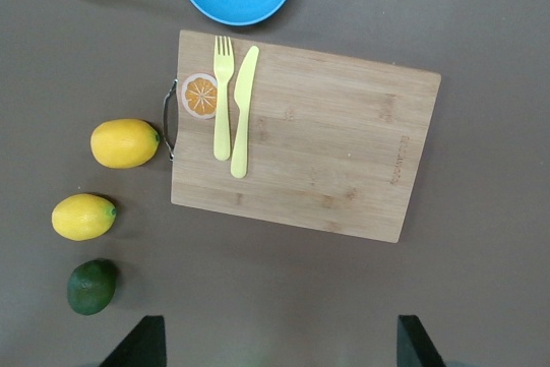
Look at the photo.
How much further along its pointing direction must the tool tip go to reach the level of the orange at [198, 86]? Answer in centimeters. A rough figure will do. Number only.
35

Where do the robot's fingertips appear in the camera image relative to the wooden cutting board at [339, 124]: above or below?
below

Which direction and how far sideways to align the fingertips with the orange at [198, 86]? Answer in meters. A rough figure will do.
left: 0.13

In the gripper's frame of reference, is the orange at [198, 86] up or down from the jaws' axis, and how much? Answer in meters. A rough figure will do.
up: 0.14

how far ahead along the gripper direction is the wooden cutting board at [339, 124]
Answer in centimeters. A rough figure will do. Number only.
36

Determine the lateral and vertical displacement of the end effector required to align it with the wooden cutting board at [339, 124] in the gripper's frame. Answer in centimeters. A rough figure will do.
right: 5, then up: 10

